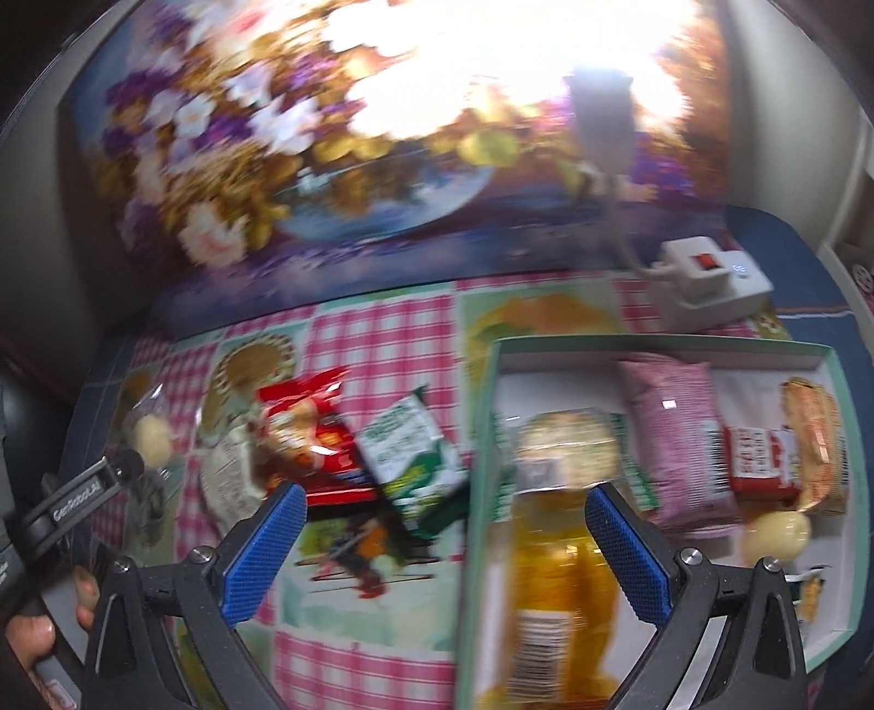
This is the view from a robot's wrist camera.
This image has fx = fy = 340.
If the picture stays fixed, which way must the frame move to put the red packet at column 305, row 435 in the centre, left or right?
left
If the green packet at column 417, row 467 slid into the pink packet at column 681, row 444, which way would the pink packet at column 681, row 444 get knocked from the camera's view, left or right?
right
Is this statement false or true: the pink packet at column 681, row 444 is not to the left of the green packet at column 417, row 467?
true
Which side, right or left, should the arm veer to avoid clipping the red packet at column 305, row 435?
right
